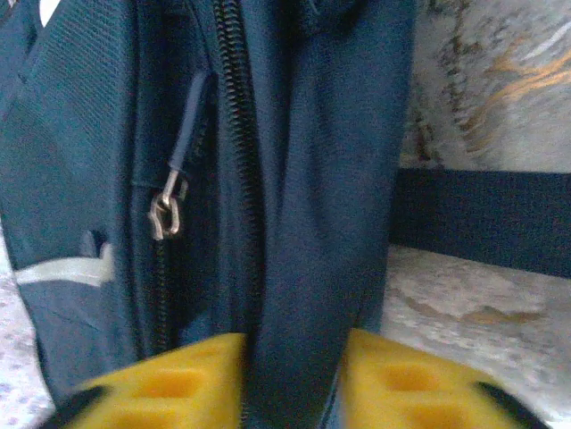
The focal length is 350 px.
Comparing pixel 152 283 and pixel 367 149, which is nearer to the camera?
pixel 367 149

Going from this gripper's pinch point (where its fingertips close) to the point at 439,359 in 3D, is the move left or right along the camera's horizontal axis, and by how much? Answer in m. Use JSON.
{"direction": "right", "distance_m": 0.031}

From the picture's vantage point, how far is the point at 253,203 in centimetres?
9.4

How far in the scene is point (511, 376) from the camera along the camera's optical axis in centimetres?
9.3

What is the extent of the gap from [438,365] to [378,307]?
1.68 inches

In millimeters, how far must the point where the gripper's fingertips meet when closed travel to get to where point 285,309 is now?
15

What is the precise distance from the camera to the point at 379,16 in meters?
0.082

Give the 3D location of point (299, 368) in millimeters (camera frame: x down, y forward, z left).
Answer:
(38, 86, -3)

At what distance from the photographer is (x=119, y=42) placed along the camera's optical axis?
0.384ft

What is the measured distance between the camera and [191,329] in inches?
4.99

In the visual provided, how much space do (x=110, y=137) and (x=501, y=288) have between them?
0.139 meters

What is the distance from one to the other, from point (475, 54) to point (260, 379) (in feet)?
0.325

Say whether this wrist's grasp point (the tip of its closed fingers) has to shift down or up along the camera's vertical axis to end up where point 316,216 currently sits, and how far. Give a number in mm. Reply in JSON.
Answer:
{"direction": "up", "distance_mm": 35}

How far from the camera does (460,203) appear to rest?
9.1 cm

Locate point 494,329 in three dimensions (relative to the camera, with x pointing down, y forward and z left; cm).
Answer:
(3.1, 9.4, -5.7)

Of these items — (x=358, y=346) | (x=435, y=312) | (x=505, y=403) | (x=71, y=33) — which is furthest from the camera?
(x=71, y=33)

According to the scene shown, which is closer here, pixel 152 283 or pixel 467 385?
pixel 467 385

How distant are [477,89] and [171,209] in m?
0.098

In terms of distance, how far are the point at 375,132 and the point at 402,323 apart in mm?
66

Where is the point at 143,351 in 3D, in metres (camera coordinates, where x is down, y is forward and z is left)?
(0.051, 0.130, 0.054)

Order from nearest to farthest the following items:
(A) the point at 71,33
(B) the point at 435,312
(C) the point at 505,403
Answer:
1. (C) the point at 505,403
2. (B) the point at 435,312
3. (A) the point at 71,33

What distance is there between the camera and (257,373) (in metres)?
0.090

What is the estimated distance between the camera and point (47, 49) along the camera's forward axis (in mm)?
150

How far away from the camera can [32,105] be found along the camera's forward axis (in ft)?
0.565

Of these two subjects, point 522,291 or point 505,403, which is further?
point 522,291

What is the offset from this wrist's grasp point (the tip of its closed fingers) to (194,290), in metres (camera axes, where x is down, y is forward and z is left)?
(-0.009, 0.031, 0.034)

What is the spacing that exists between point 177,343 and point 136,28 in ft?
0.367
